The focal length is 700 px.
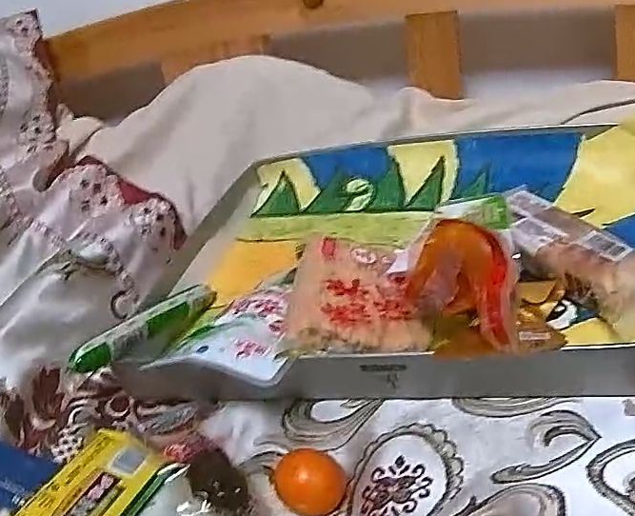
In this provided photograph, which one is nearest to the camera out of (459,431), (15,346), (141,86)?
(459,431)

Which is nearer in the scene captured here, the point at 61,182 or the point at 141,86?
the point at 61,182

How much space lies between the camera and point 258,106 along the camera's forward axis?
2.135 feet

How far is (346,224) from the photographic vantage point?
1.781ft

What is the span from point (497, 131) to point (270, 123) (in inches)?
8.42

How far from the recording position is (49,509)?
0.326 m

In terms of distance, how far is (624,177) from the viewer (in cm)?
47.7

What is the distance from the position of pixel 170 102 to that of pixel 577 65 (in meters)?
0.377

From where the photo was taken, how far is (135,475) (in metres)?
0.354

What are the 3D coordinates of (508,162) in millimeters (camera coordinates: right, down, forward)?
(142, -75, 526)

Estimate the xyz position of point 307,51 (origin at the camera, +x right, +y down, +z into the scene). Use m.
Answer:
(-0.016, -0.203, 0.686)

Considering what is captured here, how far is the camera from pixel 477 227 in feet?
1.038

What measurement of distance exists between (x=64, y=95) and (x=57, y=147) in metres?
0.177

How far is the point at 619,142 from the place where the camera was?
1.602 feet

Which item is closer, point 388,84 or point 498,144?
point 498,144

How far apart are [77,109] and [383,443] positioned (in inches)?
24.21

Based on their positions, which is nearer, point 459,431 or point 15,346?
point 459,431

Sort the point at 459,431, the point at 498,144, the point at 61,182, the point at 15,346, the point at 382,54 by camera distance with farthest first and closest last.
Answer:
the point at 382,54 > the point at 61,182 > the point at 498,144 > the point at 15,346 > the point at 459,431

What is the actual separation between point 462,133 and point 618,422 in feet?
1.010

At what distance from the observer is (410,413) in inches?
13.93

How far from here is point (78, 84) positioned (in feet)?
2.566

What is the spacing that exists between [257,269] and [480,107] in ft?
0.764

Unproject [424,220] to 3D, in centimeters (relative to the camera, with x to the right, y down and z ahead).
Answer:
(7.7, -2.8, 51.6)
